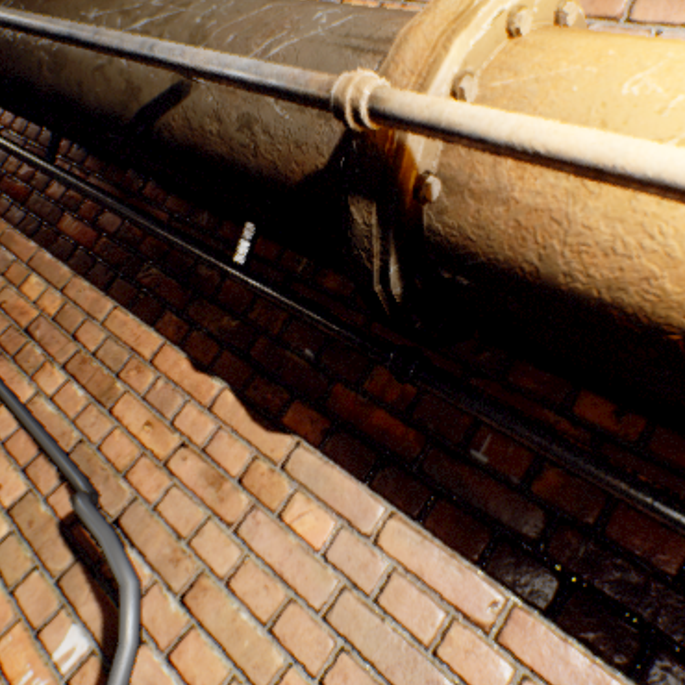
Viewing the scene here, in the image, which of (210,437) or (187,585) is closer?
(187,585)

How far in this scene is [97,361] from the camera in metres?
1.99

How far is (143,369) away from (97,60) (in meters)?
0.92

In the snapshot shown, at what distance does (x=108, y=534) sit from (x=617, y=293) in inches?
44.7

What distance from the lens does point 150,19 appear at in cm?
122

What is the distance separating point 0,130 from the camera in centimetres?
300

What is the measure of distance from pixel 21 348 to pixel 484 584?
1768 mm

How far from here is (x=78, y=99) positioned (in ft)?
4.63

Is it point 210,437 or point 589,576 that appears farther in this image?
point 210,437

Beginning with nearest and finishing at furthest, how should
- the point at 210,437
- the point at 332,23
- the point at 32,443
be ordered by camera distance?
1. the point at 332,23
2. the point at 210,437
3. the point at 32,443

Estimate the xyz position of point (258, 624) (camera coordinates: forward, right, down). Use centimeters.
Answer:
(136, -18, 61)

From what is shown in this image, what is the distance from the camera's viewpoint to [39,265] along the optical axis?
7.80 ft

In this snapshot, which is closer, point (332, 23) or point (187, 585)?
point (332, 23)

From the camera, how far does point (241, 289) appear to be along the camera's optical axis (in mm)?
1830

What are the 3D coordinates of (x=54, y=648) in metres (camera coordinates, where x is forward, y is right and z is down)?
(1.47, -0.67, 0.71)

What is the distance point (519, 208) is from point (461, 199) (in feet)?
0.27

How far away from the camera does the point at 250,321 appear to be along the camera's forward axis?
1.77 metres

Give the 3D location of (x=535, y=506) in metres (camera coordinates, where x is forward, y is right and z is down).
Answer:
(1.23, 0.40, 0.33)

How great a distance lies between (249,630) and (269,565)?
0.14 meters

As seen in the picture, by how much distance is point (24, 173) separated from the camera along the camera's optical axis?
2.73 metres

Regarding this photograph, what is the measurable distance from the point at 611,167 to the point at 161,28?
1037 mm

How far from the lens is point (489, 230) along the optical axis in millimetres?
741

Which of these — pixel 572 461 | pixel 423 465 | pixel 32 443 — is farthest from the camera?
pixel 32 443
